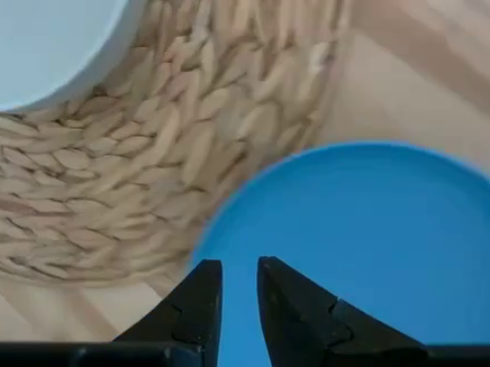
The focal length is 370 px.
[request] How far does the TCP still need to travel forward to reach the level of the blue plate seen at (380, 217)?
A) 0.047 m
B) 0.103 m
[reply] B
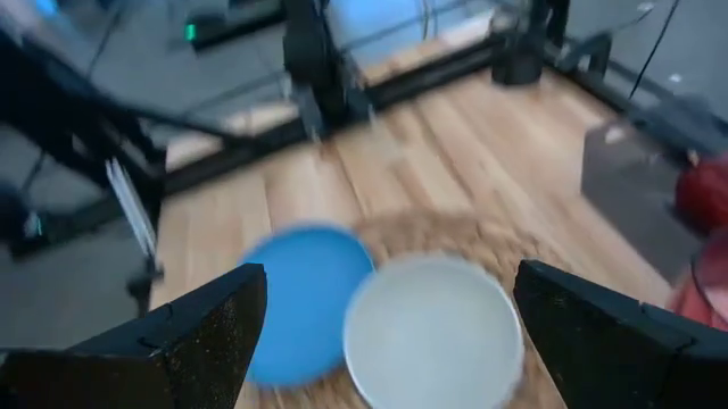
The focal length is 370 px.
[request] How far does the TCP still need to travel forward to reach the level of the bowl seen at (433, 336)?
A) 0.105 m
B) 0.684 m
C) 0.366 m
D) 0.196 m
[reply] D
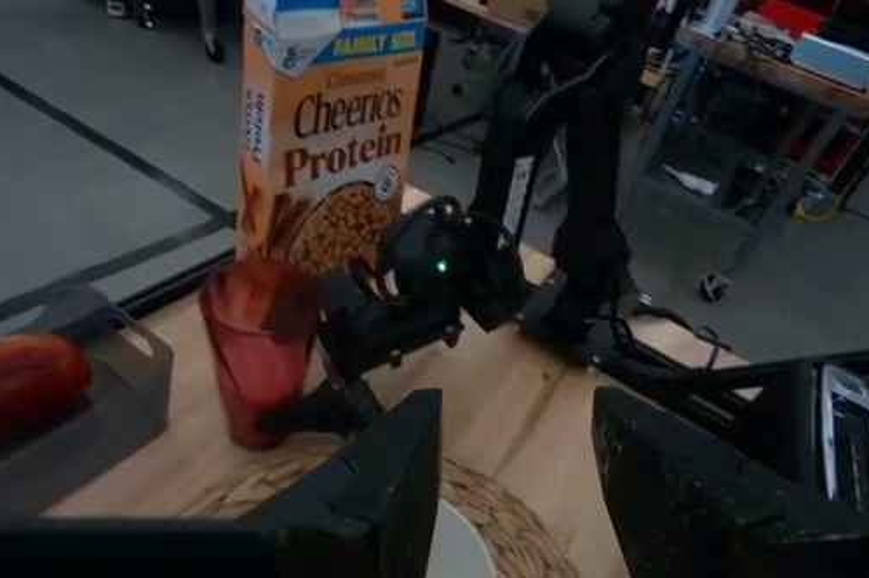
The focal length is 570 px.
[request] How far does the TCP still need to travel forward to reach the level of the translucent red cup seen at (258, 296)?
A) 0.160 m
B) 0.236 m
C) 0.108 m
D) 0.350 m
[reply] D
